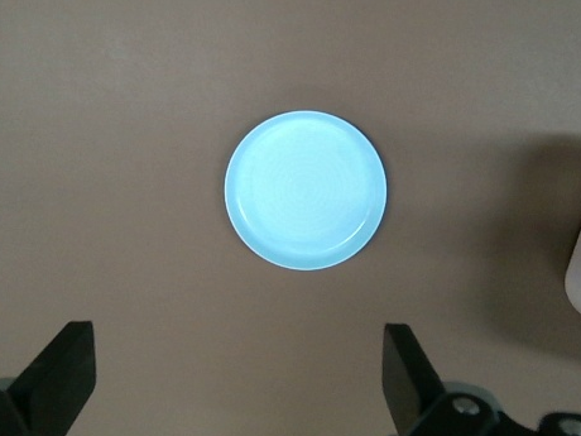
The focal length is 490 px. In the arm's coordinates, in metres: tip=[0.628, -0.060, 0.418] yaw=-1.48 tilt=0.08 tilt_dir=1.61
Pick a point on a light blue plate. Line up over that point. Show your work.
Light blue plate: at (306, 176)
Where the gripper would land: (290, 188)
Offset right in the picture ≈ 0.018 m
Offset up in the picture ≈ 0.015 m
Picture right, in the arm's axes = (cos(yaw), sin(yaw)) = (cos(-1.48), sin(-1.48)) = (0.091, -0.996)
Picture up, in the arm's axes = (-sin(yaw), cos(yaw)) = (0.996, 0.091)
Move = offset right * picture right + offset up * picture up = 0.018 * (0.091, -0.996) + 0.015 * (0.996, 0.091) = (0.017, -0.017) m
Target = tip + move = (0.628, -0.060) + (0.017, -0.017) = (0.645, -0.077) m
Distance to move = sqrt(0.017^2 + (-0.017)^2) = 0.024 m
Lined up before the move (within 0.02 m)? 0.024 >= 0.02, so no
